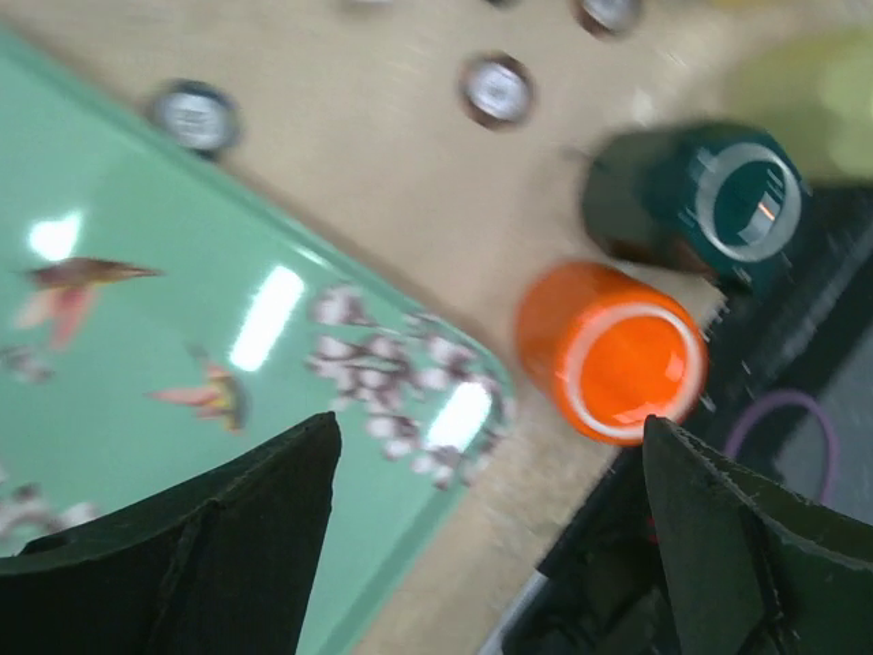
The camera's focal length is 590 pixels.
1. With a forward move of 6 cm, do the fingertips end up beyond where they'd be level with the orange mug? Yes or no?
no
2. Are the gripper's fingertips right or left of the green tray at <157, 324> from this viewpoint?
right
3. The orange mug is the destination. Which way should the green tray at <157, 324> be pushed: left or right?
right
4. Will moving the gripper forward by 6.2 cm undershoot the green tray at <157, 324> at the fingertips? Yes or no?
yes
